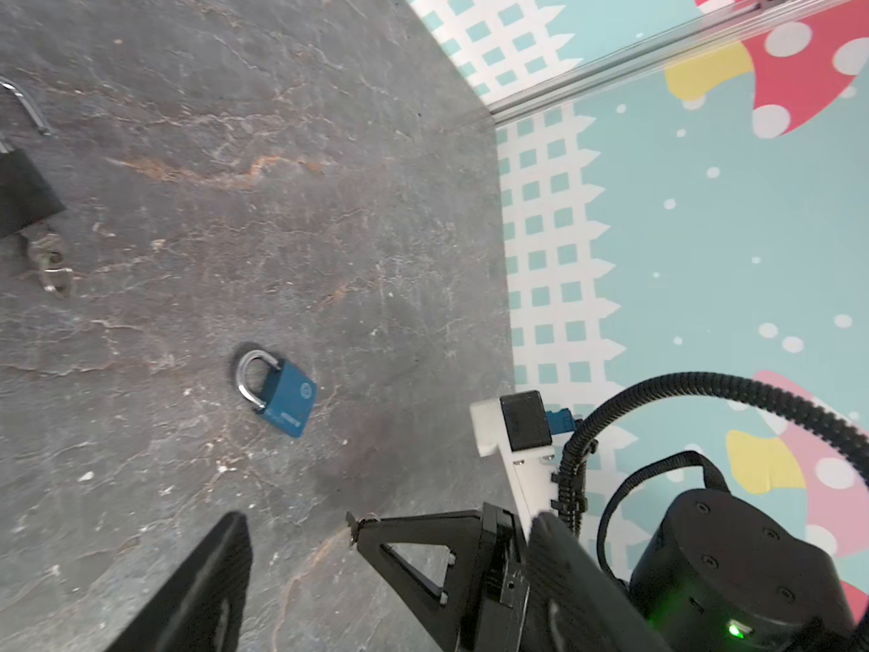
Viewed from the camera, which direction does the black padlock located at (0,184) move if it trades places with the blue padlock located at (278,393): right or left?
A: left B: right
Answer:
B
With only rightward moves allowed in the camera's view, which of the black padlock located at (0,184) or the blue padlock located at (278,393) should be moved to close the gap between them?
A: the black padlock B: the blue padlock
Answer:
A
Cropping away the lower part of the picture bit by bit, which of the black padlock located at (0,184) or the blue padlock located at (278,393) is the last to remain?
A: the black padlock B: the blue padlock
Answer:
A
If the gripper must avoid moving toward the key located at (47,265), should it shift left or right in the camera image?
A: left B: right
Answer:
B
If you swept your gaze across the photo from one side edge to the other, which edge, right or left, should you start from to reach the key located at (47,265) as early as possible?
A: right B: left
Answer:
B
